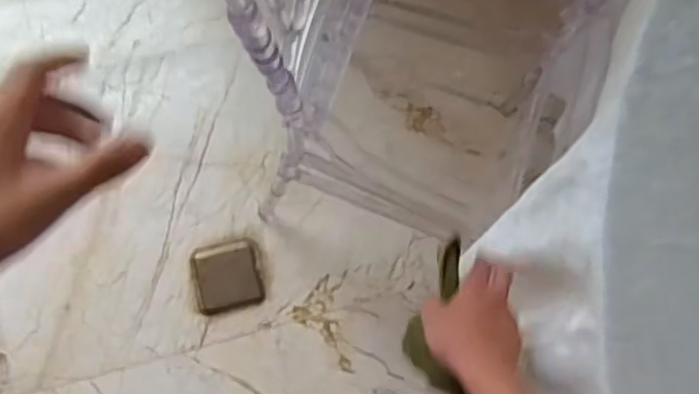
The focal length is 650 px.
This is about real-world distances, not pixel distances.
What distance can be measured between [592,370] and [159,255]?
100.2cm

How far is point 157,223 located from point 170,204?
4.7 centimetres

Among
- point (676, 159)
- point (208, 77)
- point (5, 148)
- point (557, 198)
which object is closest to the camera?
point (5, 148)

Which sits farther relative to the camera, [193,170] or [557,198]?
[193,170]

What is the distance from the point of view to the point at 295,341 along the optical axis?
1321mm

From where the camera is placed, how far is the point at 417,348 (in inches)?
23.91

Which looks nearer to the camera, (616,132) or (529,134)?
(616,132)

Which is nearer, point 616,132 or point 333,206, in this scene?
point 616,132

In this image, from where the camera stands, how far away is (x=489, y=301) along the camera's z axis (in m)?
0.614

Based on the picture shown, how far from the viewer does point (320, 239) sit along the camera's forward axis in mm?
1351

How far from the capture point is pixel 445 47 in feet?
4.551

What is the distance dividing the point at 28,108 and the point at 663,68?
0.525m

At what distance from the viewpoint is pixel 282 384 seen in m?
1.300

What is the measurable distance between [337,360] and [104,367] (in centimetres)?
46.4

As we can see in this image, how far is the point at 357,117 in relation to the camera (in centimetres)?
147.1

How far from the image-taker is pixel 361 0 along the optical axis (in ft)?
3.130

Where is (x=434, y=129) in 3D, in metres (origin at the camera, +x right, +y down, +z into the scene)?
(0.187, -0.148, 1.433)

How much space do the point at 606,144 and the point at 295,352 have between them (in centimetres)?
88.9

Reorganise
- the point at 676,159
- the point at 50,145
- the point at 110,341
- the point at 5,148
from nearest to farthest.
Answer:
the point at 5,148
the point at 50,145
the point at 676,159
the point at 110,341

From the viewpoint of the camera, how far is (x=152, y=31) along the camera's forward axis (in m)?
1.462

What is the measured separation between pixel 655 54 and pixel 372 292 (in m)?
0.850

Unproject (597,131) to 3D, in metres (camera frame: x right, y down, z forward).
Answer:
(0.230, -0.060, 0.600)

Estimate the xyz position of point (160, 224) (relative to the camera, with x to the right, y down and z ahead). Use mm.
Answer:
(-394, 57, 1351)
